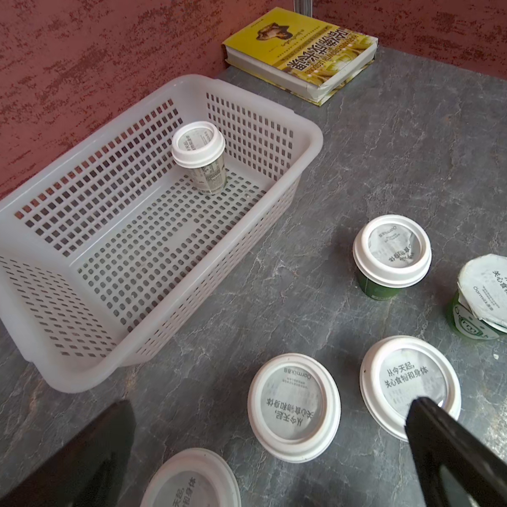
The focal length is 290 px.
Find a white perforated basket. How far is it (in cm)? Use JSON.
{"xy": [106, 249], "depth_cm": 40.6}
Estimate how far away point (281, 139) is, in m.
0.371
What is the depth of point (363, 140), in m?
0.463
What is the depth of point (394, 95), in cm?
51.0
